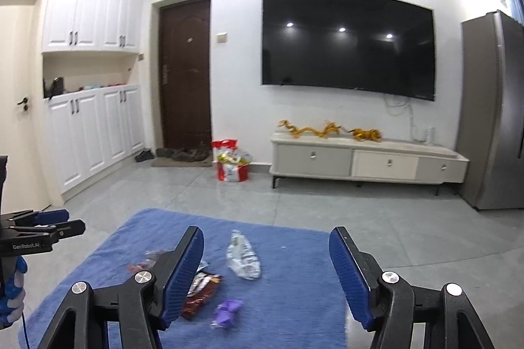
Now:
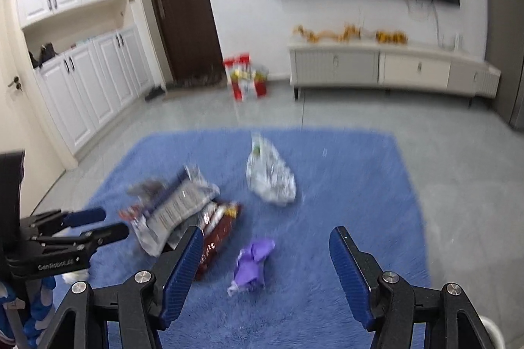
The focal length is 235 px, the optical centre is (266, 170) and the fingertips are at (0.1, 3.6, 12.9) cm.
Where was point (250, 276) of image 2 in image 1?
[225, 318]
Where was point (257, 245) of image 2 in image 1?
[230, 302]
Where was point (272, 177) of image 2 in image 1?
[244, 261]
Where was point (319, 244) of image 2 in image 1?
[271, 307]
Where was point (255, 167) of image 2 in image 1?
[233, 252]
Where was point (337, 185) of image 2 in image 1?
[290, 270]
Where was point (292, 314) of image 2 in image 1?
[250, 345]
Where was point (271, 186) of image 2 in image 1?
[243, 266]
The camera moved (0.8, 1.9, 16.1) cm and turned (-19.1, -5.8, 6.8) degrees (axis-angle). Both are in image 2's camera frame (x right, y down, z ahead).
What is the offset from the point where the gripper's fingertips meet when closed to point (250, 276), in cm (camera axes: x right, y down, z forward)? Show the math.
Same point in image 1: (225, 318)
Lens distortion: too large to triangulate
Depth by eye ≈ 21.2 cm
Right of the camera ≈ -1.6 cm
Down from the camera ≈ 10.4 cm
Offset = (right, down, depth) - fingertips = (-1.6, 10.4, 21.2) - (0.1, 3.6, 12.9) = (-1.7, 6.8, 8.3) cm
Between the fingers? no
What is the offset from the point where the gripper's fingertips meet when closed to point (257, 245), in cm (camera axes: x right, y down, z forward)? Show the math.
Same point in image 1: (230, 302)
Lens distortion: too large to triangulate
Depth by eye ≈ 25.0 cm
Right of the camera ≈ -1.0 cm
Down from the camera ≈ 8.3 cm
Offset = (right, down, depth) - fingertips = (-1.0, 8.3, 25.0) - (0.1, 3.6, 12.9) = (-1.1, 4.7, 12.1) cm
Between the fingers? no
